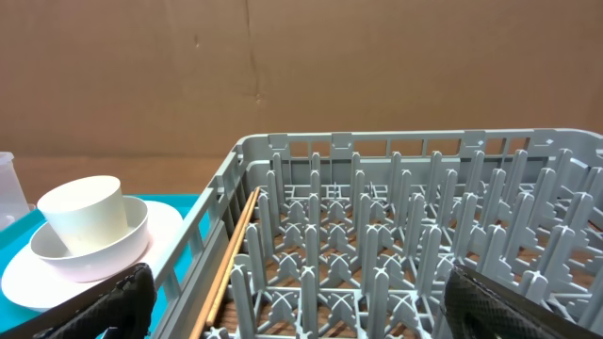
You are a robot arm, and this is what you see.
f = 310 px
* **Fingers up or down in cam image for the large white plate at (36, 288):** down
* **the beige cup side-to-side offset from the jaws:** left: 21.9 centimeters
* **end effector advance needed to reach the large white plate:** 16.2 centimeters
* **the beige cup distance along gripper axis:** 18.7 centimeters
